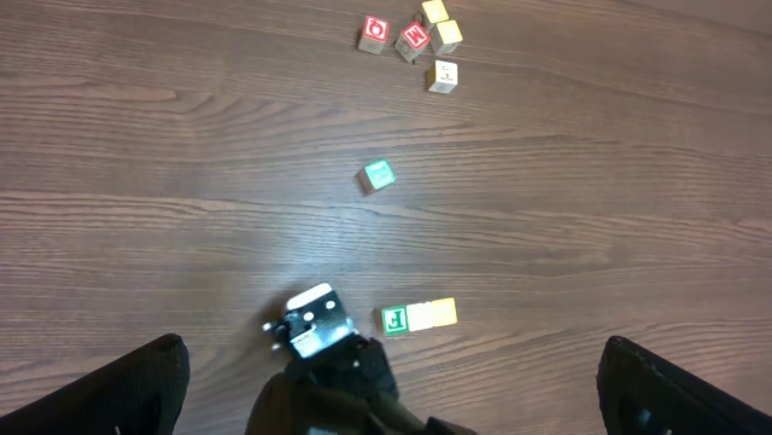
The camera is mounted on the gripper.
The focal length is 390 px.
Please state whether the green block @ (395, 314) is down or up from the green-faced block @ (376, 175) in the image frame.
down
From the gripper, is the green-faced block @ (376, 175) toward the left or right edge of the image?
left
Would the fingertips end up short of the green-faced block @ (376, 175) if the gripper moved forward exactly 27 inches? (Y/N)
N
